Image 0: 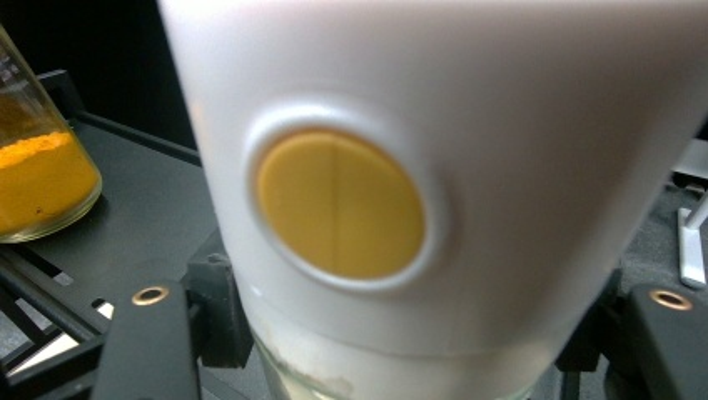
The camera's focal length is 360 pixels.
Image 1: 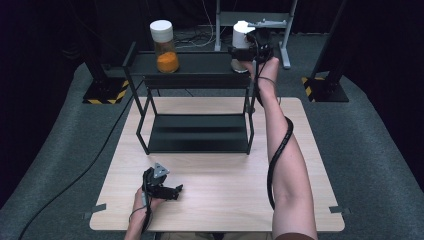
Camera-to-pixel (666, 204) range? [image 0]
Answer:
It's about 1640 millimetres away.
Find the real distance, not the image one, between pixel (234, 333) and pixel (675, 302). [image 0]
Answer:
I get 86 millimetres.
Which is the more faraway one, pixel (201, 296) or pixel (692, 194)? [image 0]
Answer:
It would be pixel (692, 194).
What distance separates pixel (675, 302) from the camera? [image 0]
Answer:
It's roughly 68 millimetres from the lens.
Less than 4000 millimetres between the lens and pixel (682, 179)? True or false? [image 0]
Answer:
true
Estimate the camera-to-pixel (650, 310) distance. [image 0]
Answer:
It's about 64 millimetres away.
